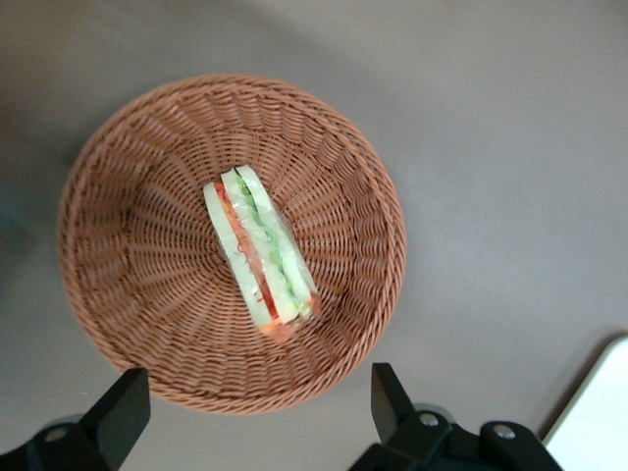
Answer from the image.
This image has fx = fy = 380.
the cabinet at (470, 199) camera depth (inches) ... No cabinet in this image.
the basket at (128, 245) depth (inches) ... 14.1
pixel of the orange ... Orange not visible.
